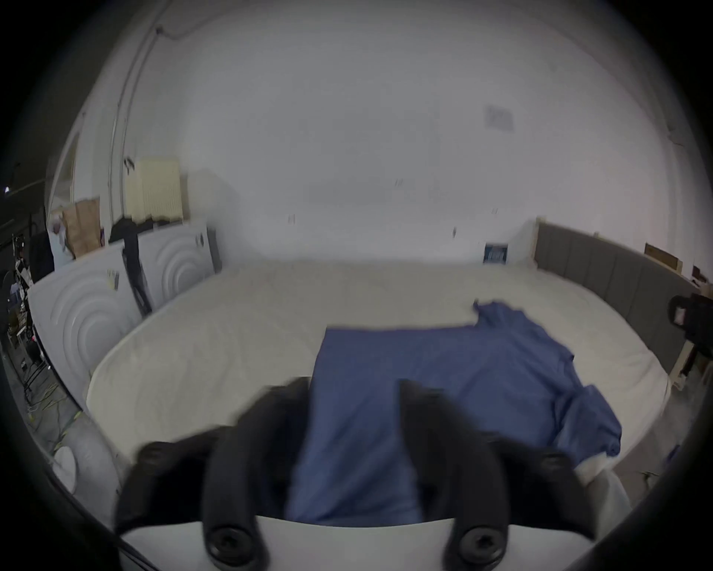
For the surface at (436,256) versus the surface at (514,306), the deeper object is the surface at (436,256).
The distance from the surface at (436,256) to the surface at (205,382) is 49 in.
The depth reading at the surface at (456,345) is 18 in.
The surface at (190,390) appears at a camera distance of 13 in.
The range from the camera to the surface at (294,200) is 46 in.
